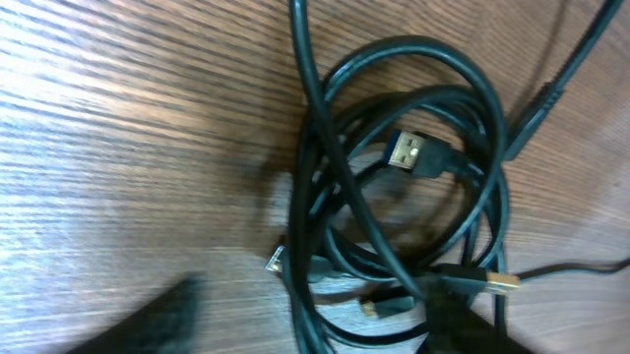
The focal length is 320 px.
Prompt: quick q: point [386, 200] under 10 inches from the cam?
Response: yes

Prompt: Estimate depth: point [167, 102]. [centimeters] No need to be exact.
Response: 9

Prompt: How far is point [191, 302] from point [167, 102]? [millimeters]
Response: 55

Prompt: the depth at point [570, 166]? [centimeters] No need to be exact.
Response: 21

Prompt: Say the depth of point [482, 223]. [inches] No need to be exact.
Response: 7

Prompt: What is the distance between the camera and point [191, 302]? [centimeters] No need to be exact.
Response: 8

